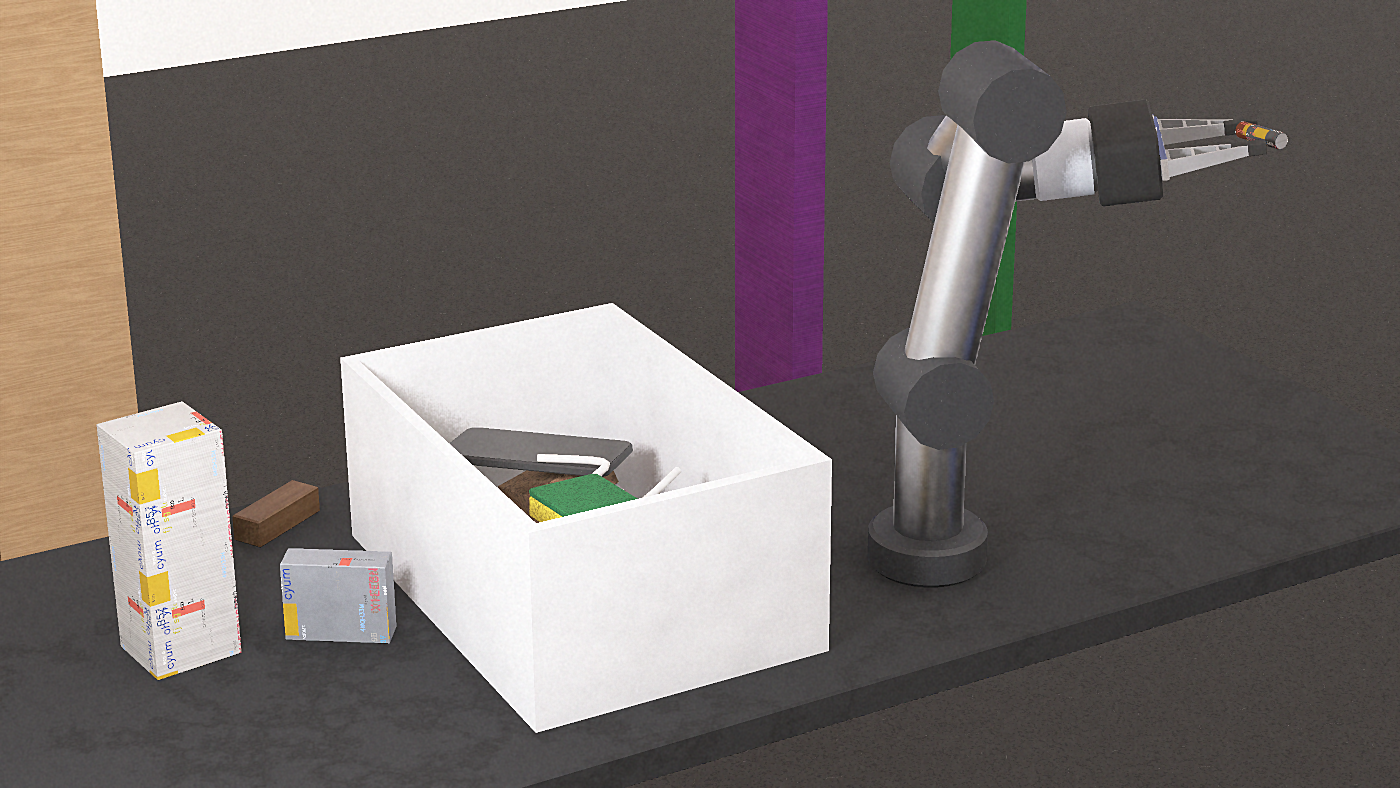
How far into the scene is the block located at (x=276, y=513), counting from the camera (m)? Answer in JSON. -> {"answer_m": 2.23}
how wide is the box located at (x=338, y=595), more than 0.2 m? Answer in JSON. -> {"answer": false}
